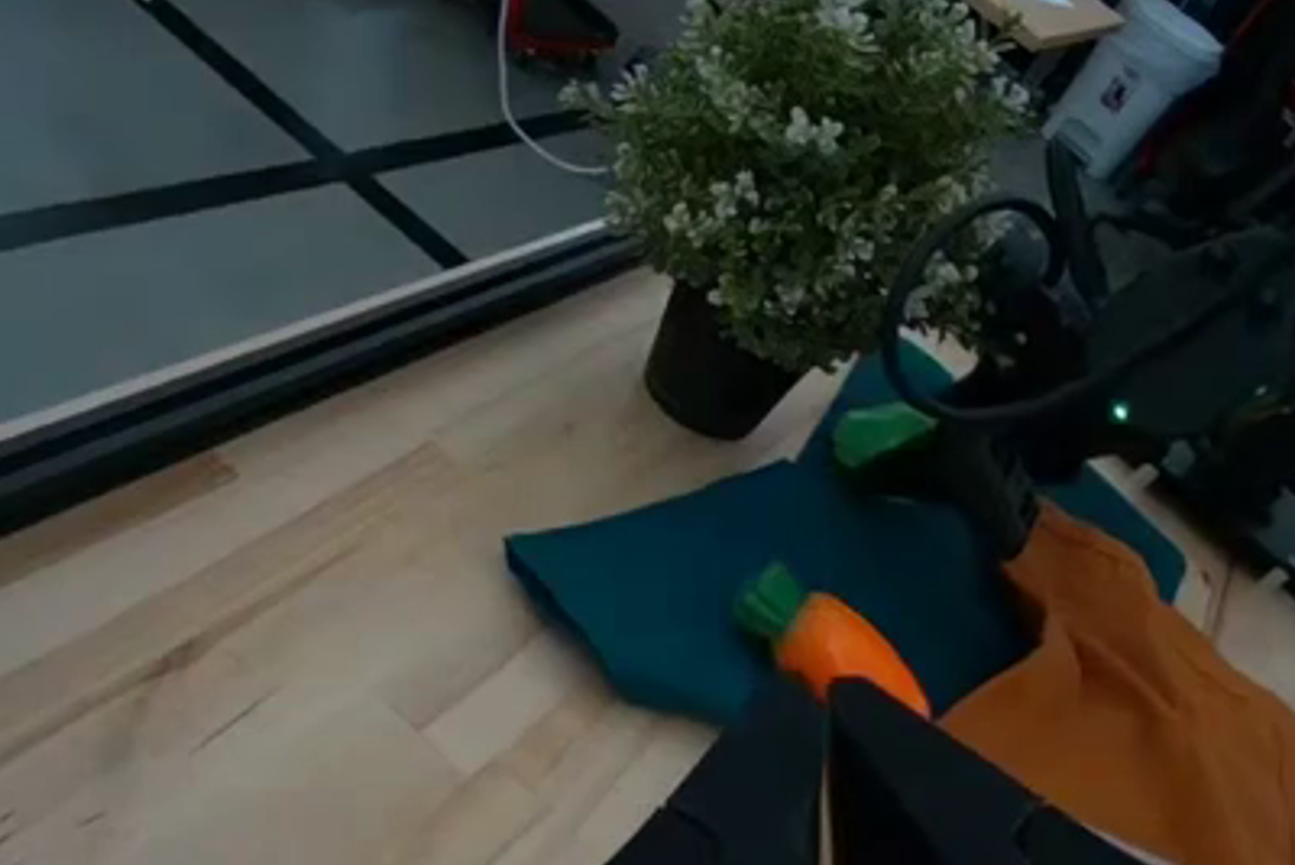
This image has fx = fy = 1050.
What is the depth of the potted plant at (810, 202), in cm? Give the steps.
True size ≈ 12.7 cm
Edge pixels: (678, 45), (886, 293)
Apparent size = √((886 − 678)² + (293 − 45)²) = 324 px
Depth = focal length × true size / apparent size = 1050 × 12.7 / 324 = 41.2 cm
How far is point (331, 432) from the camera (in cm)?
41.5
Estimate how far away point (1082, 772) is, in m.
0.467
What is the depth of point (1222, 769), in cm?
50.4
